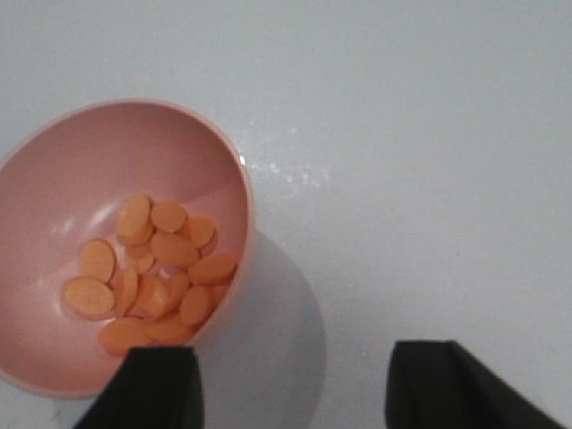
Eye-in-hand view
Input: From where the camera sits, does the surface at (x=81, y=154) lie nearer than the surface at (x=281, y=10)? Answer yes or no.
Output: Yes.
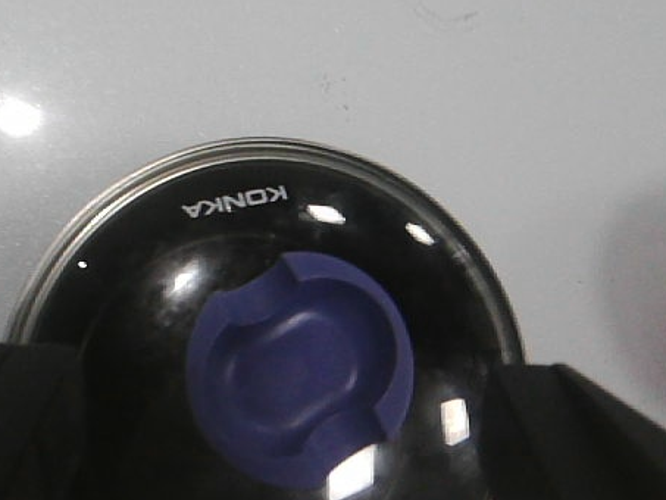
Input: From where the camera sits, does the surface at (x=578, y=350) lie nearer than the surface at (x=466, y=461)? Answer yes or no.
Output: No.
